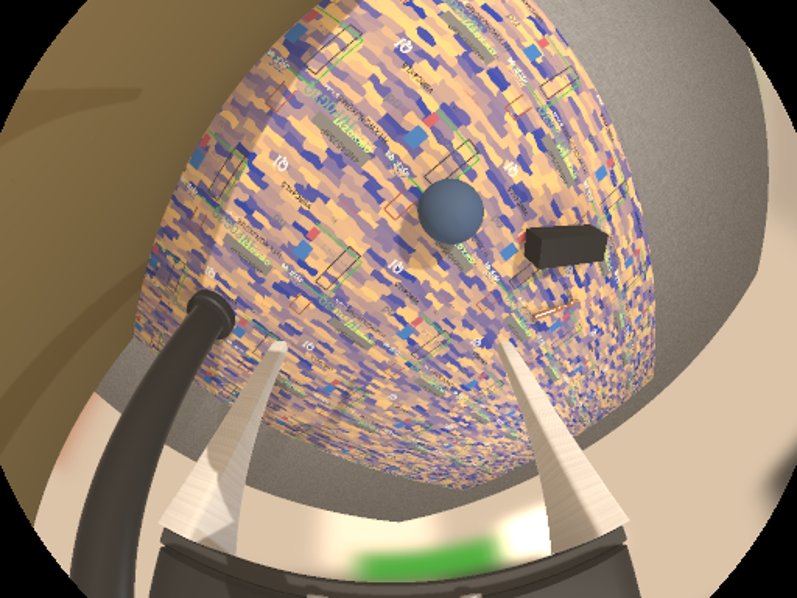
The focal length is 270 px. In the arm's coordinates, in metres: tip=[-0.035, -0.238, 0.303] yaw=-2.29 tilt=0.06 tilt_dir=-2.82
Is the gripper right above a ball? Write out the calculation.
Ball: at (450, 211)
Where the gripper would land: (383, 217)
Offset right in the image ≈ 0.064 m
Offset up in the image ≈ 0.028 m
Image right, in the arm's axes = (cos(yaw), sin(yaw)) = (cos(-2.29), sin(-2.29)) = (-0.659, -0.752)
Image up, in the arm's axes = (-sin(yaw), cos(yaw)) = (0.752, -0.659)
Move = offset right × image right + offset up × image up = 0.064 × (-0.659, -0.752) + 0.028 × (0.752, -0.659) = (-0.021, -0.067) m
Goal = tip + move = (-0.035, -0.238) + (-0.021, -0.067) = (-0.056, -0.305) m
Distance to move = √((-0.021)² + (-0.067)²) = 0.070 m
Lined up (within 0.02 m)? 0.070 ≥ 0.02, so no
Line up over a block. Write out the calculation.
Block: at (564, 245)
Where the gripper would land: (383, 217)
Offset right in the image ≈ 0.235 m
Offset up in the image ≈ -0.011 m
Image right, in the arm's axes = (cos(yaw), sin(yaw)) = (cos(-2.29), sin(-2.29)) = (-0.659, -0.752)
Image up, in the arm's axes = (-sin(yaw), cos(yaw)) = (0.752, -0.659)
Move = offset right × image right + offset up × image up = 0.235 × (-0.659, -0.752) + (-0.011) × (0.752, -0.659) = (-0.163, -0.169) m
Goal = tip + move = (-0.035, -0.238) + (-0.163, -0.169) = (-0.198, -0.407) m
Distance to move = √((-0.163)² + (-0.169)²) = 0.235 m
Lined up before moving (within 0.02 m)? 0.235 ≥ 0.02, so no
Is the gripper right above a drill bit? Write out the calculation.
Drill bit: at (554, 309)
Where the gripper would land: (383, 217)
Offset right in the image ≈ 0.288 m
Offset up in the image ≈ -0.140 m
Image right, in the arm's axes = (cos(yaw), sin(yaw)) = (cos(-2.29), sin(-2.29)) = (-0.659, -0.752)
Image up, in the arm's axes = (-sin(yaw), cos(yaw)) = (0.752, -0.659)
Move = offset right × image right + offset up × image up = 0.288 × (-0.659, -0.752) + (-0.140) × (0.752, -0.659) = (-0.295, -0.124) m
Goal = tip + move = (-0.035, -0.238) + (-0.295, -0.124) = (-0.330, -0.362) m
Distance to move = √((-0.295)² + (-0.124)²) = 0.320 m
Lined up (within 0.02 m)? 0.320 ≥ 0.02, so no
